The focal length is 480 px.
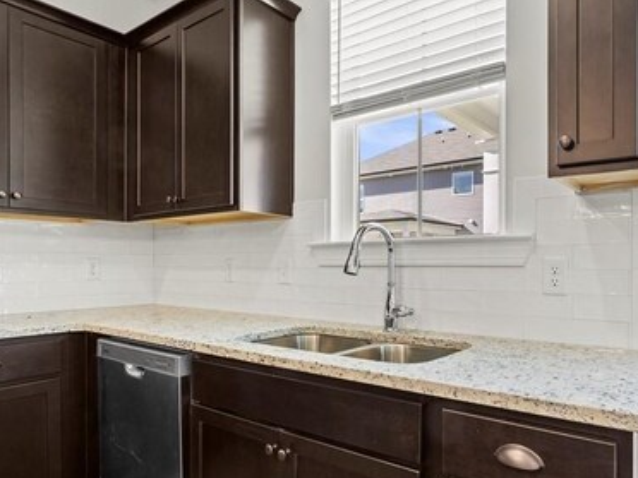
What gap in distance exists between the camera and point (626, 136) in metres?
1.16

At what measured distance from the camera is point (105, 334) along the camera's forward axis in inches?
86.4

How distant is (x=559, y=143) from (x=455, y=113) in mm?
680

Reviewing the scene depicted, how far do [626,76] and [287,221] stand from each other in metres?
1.58

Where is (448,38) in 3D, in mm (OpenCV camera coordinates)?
(510, -767, 1878)

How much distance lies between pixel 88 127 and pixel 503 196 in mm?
2124

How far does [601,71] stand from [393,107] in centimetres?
95

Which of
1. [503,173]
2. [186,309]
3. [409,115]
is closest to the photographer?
[503,173]

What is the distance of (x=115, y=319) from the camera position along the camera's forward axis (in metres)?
2.37

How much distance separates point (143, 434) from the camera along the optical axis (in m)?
1.91

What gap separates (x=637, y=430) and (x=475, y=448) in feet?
1.09

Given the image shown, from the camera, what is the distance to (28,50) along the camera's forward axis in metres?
2.51

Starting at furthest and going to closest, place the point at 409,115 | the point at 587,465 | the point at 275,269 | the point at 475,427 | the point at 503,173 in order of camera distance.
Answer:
1. the point at 275,269
2. the point at 409,115
3. the point at 503,173
4. the point at 475,427
5. the point at 587,465

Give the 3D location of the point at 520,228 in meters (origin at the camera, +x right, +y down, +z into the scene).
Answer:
(0.71, -0.03, 1.62)

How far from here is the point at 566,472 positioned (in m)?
0.87

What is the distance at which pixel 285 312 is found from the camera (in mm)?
2366

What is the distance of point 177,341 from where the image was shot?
1763mm

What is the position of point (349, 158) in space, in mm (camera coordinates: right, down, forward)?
(152, -363, 2259)

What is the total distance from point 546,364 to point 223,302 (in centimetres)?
187

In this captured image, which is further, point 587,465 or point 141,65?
point 141,65

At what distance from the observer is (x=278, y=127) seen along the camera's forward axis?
2358mm
